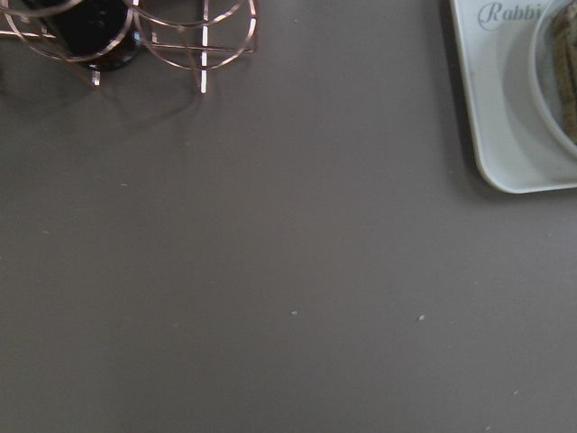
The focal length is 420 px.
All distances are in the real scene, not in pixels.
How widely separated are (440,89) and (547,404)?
11.89 inches

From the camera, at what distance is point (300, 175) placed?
36.3 centimetres

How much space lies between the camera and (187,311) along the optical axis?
344 millimetres

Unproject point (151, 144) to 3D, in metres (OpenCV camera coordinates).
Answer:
(-0.114, -0.062, 0.348)

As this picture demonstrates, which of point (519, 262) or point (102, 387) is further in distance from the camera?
point (519, 262)

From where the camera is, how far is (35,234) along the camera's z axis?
0.33 meters

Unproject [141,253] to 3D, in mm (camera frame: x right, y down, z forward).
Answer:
(-120, 29, 343)

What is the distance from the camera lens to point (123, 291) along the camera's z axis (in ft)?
1.11

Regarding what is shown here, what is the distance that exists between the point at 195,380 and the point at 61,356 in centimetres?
10.6

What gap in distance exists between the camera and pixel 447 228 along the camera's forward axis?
377mm

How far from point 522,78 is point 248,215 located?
0.28 m

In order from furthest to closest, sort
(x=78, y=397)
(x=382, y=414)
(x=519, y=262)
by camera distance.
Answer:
1. (x=519, y=262)
2. (x=382, y=414)
3. (x=78, y=397)

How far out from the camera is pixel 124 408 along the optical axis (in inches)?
13.17

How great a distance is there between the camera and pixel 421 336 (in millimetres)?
368

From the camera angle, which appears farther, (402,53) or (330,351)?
(402,53)

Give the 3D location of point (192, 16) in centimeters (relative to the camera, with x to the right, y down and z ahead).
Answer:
(-8.3, -17.4, 36.1)

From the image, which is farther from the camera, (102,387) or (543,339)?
(543,339)

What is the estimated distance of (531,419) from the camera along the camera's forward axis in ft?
1.23

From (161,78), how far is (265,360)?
0.826 ft

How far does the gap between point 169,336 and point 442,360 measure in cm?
23.6

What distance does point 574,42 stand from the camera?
362mm

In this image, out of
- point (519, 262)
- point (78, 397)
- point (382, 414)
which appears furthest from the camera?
point (519, 262)

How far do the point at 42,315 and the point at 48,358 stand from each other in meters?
0.03
